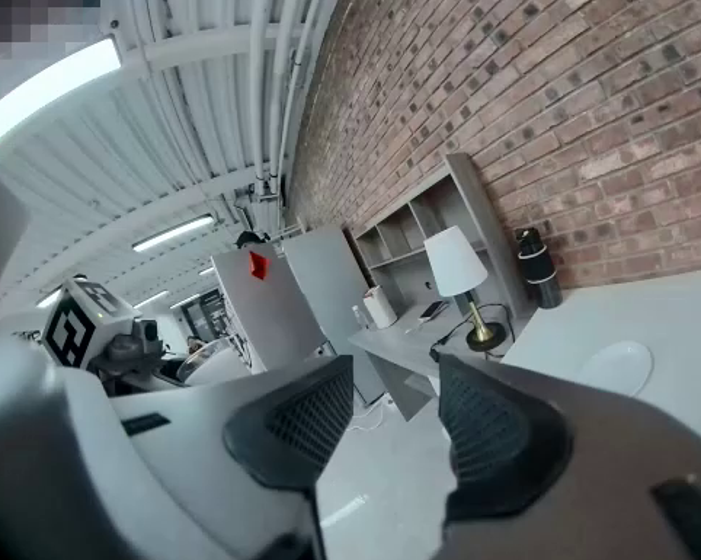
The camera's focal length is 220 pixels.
depth separation the point at (514,346) to the point at (201,191): 209 centimetres
the point at (295,56) depth estimate: 103 centimetres
the point at (314,56) minus the point at (434,96) depth: 49 centimetres
